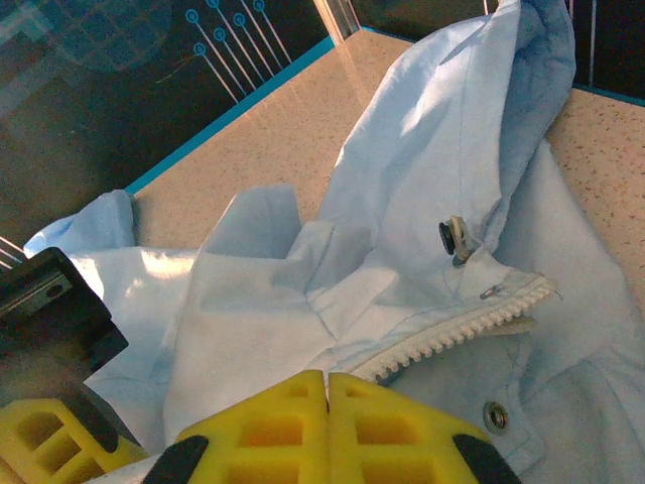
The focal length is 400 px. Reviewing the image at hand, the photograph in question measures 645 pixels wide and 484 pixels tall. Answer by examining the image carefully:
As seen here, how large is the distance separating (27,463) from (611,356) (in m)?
0.22

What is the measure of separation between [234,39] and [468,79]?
473mm

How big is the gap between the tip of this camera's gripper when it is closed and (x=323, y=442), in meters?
0.03

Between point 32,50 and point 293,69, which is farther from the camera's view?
point 293,69

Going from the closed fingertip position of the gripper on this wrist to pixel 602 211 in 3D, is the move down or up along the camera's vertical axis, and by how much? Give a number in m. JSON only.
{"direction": "up", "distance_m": 0.055}

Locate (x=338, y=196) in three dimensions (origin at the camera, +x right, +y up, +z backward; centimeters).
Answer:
(1.1, 3.7, -29.4)

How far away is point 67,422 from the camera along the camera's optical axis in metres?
0.13

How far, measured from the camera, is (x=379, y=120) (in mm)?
315

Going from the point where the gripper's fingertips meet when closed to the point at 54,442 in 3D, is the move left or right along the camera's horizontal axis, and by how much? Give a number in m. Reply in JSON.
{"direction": "left", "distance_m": 0.087}

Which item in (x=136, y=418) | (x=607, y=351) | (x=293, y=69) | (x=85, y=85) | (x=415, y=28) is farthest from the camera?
(x=293, y=69)

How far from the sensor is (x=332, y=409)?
0.07 m

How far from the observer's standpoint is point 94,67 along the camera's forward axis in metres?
0.55

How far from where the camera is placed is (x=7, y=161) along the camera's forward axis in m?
0.57

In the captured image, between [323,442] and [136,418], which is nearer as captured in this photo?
[323,442]

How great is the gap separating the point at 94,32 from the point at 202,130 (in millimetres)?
191

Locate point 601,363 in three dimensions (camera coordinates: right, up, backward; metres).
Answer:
(0.117, -0.050, -0.165)

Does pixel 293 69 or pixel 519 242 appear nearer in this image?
pixel 519 242

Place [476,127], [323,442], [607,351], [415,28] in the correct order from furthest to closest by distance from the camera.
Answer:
[415,28], [476,127], [607,351], [323,442]

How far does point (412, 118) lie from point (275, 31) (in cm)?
42.6

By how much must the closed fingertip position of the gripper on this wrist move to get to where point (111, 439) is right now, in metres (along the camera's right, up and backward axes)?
(-0.072, -0.030, -0.037)

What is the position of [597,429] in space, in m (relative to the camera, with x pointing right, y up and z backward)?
(0.106, -0.071, -0.151)

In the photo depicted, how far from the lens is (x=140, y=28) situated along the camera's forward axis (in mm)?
543

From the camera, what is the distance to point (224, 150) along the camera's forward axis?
0.53 metres

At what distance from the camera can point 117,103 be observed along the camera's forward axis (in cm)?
58.5

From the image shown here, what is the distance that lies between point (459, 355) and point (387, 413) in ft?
0.27

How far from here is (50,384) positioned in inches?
5.07

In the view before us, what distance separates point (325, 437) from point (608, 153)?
27.8cm
